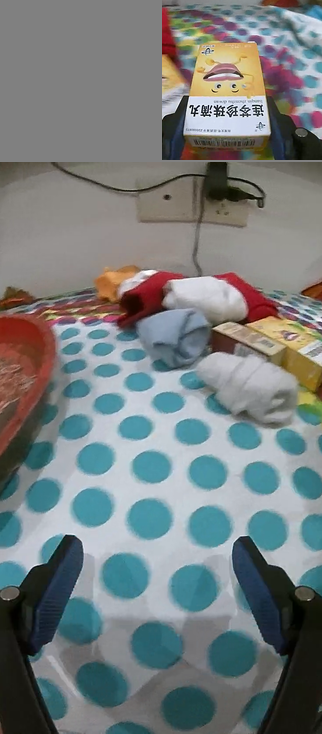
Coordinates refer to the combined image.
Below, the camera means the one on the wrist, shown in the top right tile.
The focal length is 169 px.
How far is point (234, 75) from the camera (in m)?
0.115
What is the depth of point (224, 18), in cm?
33.0
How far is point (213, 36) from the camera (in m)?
0.283
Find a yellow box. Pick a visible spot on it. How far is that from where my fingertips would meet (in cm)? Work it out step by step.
Where the fingertips would meet: pixel (228, 103), depth ≈ 12.9 cm
Yellow box: pixel (228, 90), depth ≈ 10.6 cm
Ahead = object depth − fingertip depth = 10.6 − 12.9 = -2.3 cm
Right of the fingertips ≈ 0.0 cm
Down from the fingertips ≈ -1.5 cm
Distance = √(ahead² + right² + down²) = √((-2.3)² + 0.0² + (-1.5)²) = 2.7 cm
